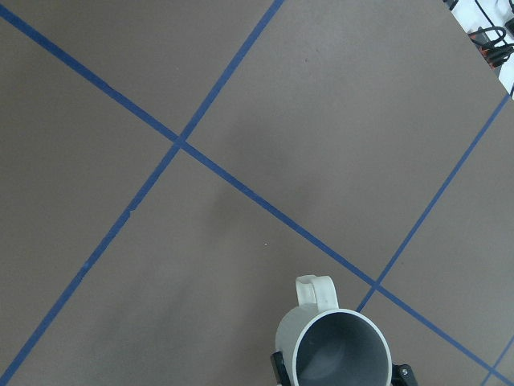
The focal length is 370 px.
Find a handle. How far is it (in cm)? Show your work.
Pixel: (315, 289)
Opposite edges: (297, 296), (334, 289)
Size in pixels = sqrt((334 - 297)^2 + (296 - 289)^2) = 38 px
Actual size: about 3.4 cm
Distance from the camera = focal length * actual size / size in pixels = 370 * 3.4 / 38 = 33.1 cm
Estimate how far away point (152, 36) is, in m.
0.424
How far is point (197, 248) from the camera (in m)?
0.492
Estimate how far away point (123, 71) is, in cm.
42.1
